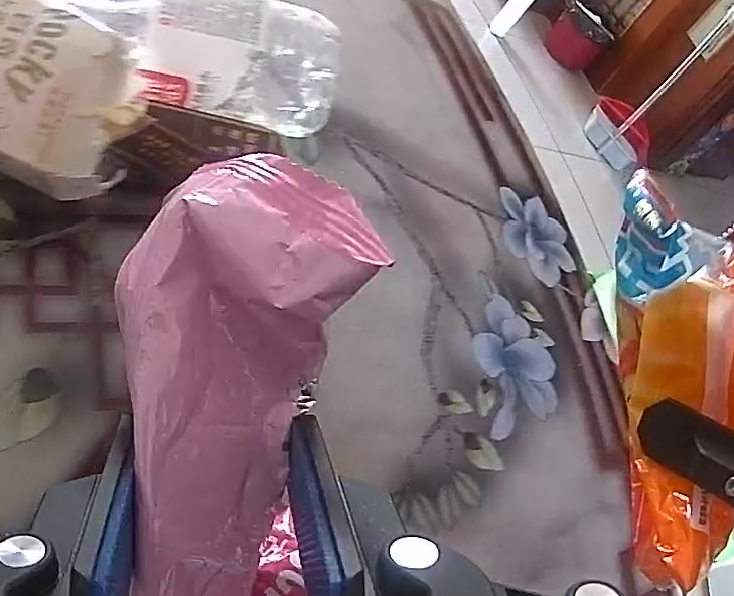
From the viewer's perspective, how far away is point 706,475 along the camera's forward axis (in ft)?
0.483

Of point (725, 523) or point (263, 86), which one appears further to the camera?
point (263, 86)

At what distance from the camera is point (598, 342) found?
346 millimetres

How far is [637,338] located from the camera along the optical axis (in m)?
0.172

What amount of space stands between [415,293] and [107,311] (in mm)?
143

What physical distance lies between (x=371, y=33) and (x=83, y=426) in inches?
12.15

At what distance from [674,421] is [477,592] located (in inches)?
4.54

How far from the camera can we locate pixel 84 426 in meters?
0.193

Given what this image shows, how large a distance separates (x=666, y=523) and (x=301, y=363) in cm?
13.5

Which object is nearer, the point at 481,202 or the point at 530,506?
the point at 530,506

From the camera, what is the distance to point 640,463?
0.568 ft

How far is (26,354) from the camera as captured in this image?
7.60 inches

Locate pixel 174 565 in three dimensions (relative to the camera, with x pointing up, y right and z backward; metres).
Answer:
(-0.047, -0.031, -0.097)

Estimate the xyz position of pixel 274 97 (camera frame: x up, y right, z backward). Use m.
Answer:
(0.089, -0.039, -0.262)

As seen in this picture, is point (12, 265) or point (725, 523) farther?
point (12, 265)

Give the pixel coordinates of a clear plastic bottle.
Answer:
[239,49]

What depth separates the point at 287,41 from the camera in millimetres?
254

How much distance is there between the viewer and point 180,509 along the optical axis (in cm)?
9.7

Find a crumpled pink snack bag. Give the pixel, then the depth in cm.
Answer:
(239, 351), 10.1 cm
